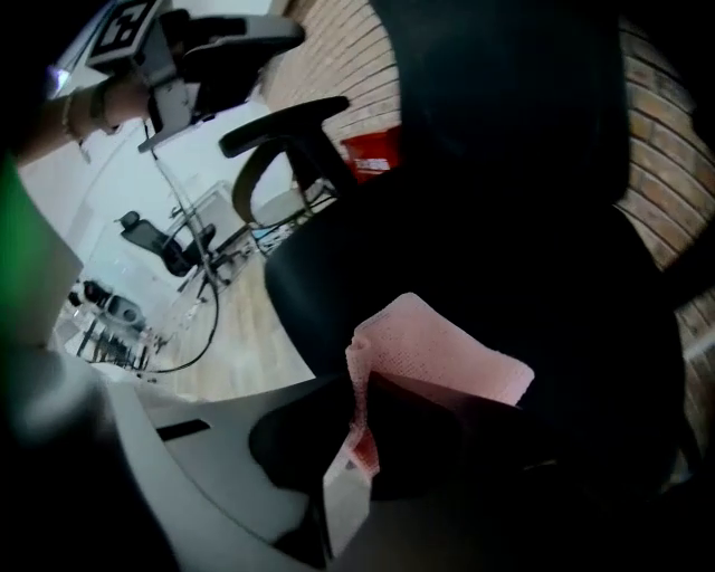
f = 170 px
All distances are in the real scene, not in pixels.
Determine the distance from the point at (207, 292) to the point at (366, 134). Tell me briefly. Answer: 205.2 cm
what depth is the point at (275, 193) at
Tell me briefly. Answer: 206.4 cm or so.
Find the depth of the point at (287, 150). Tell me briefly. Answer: Roughly 45.9 cm from the viewpoint.
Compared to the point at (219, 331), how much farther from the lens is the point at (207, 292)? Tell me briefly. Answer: Roughly 46.2 cm farther from the camera.
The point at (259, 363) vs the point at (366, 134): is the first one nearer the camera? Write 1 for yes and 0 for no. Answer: 0
